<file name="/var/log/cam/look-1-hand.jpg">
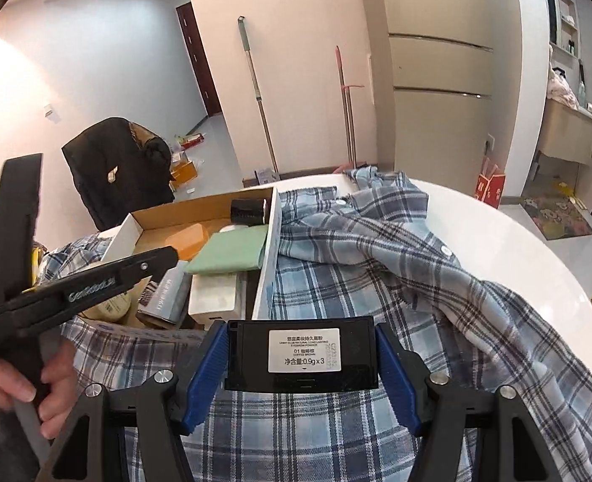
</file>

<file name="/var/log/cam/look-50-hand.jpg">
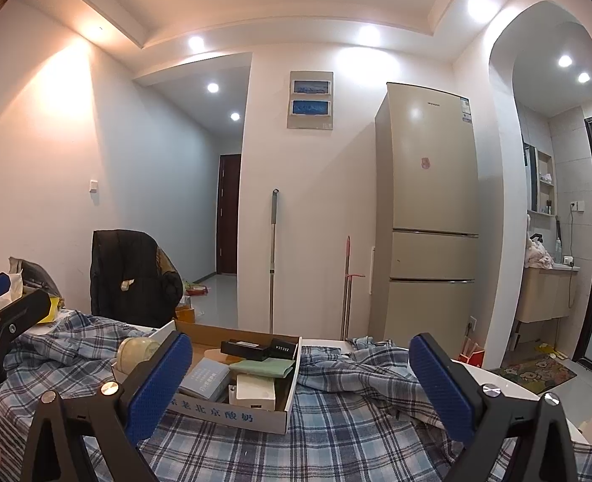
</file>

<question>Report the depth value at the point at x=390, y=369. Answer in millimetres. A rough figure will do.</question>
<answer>Approximately 308 mm.</answer>
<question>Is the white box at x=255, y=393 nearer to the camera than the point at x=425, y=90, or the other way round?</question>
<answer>That would be the white box at x=255, y=393.</answer>
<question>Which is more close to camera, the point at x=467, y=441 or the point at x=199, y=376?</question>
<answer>Pretty sure it's the point at x=467, y=441.</answer>
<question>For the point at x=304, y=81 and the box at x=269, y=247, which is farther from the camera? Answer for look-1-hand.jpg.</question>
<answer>The point at x=304, y=81 is the more distant one.</answer>
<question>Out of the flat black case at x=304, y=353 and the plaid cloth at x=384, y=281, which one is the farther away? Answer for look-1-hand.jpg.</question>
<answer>I'd go with the plaid cloth.</answer>
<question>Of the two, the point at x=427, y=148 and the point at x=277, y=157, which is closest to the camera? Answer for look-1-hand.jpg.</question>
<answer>Should be the point at x=427, y=148.</answer>
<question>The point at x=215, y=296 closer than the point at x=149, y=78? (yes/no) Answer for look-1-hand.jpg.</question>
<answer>yes</answer>
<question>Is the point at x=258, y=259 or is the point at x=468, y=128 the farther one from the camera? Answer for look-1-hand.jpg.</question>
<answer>Probably the point at x=468, y=128.</answer>
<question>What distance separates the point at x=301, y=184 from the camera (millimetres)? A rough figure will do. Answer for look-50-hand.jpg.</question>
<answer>Roughly 1712 mm.</answer>
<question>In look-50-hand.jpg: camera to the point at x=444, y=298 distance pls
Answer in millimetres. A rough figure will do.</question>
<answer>It's 1185 mm away.</answer>
